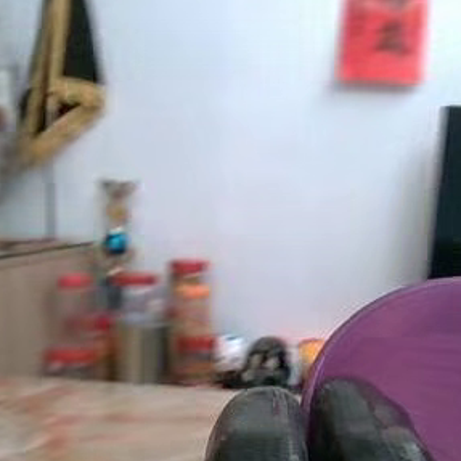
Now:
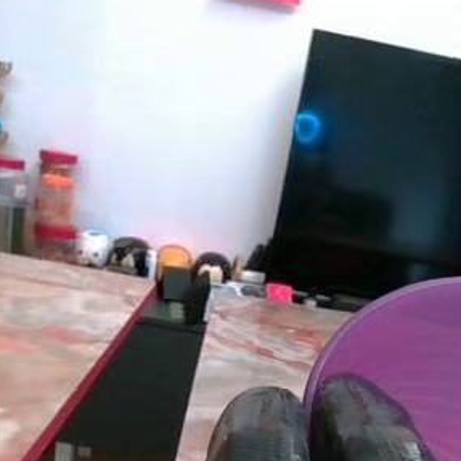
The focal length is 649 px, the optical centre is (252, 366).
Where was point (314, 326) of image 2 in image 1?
out of view
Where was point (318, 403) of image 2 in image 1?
on the gripper
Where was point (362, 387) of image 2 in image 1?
on the gripper
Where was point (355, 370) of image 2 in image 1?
on the gripper
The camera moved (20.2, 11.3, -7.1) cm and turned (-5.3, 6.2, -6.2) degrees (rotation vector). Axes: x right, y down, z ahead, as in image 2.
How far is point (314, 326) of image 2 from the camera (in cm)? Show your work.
In image 1: out of view, so can't triangulate
Estimated depth ≈ 95.1 cm
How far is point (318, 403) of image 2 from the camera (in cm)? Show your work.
In image 1: it moves with the camera, so can't triangulate
Estimated depth ≈ 9.2 cm
